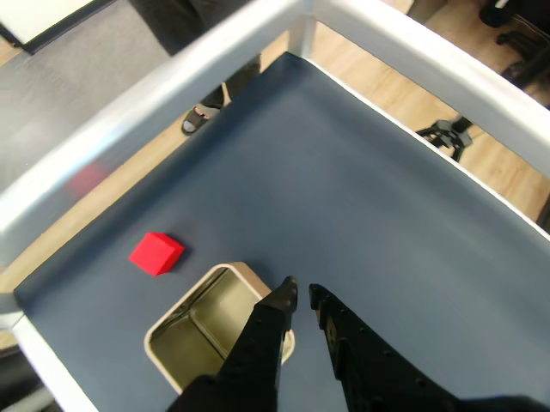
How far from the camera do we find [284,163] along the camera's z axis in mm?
213

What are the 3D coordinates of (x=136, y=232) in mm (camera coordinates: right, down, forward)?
(-129, 26, 206)

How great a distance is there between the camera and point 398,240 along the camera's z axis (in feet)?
0.681

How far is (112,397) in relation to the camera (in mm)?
193

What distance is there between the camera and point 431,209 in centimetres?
21.1

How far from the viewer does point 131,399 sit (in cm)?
19.3

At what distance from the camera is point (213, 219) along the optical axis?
20.7cm

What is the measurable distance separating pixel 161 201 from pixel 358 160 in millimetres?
202

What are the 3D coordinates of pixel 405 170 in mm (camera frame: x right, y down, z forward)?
(138, -36, 214)

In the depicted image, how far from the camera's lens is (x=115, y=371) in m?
0.195

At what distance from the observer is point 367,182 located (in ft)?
0.697

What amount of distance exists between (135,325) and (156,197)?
122 millimetres

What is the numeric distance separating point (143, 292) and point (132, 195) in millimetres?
94

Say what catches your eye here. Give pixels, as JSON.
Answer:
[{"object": "tin", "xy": [219, 322]}]

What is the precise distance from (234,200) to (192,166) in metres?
0.055
